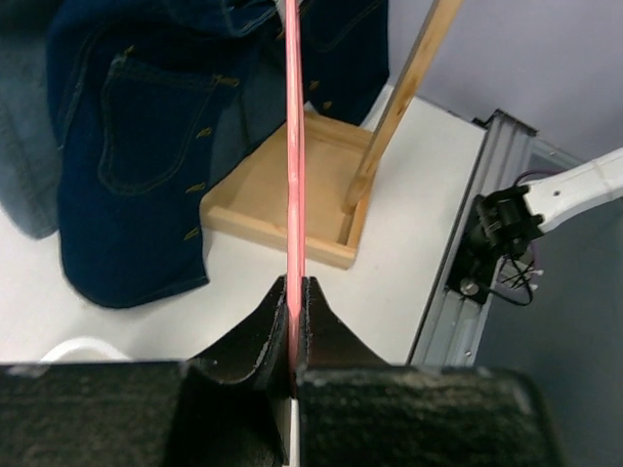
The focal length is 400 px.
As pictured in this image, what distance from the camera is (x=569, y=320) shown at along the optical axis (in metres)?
0.65

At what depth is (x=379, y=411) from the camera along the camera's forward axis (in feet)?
0.10

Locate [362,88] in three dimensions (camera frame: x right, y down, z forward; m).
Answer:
(0.087, -0.249, 0.695)

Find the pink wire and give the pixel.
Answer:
(294,142)

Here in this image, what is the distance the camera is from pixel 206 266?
601 millimetres

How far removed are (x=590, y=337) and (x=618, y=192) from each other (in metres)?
0.28

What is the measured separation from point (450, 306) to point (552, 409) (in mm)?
207

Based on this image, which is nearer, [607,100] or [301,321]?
[301,321]

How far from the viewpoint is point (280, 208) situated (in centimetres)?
65.1

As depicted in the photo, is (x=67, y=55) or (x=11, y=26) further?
(x=11, y=26)

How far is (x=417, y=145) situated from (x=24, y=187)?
61.3 cm

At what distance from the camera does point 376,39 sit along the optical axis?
0.62m

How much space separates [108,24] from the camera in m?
0.27

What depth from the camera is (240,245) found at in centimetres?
62.3

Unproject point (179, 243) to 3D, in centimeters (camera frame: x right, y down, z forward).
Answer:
(-17.0, 1.3, 52.2)

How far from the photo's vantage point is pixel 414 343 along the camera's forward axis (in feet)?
1.96

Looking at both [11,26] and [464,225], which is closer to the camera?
[11,26]

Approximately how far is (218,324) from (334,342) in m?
0.51
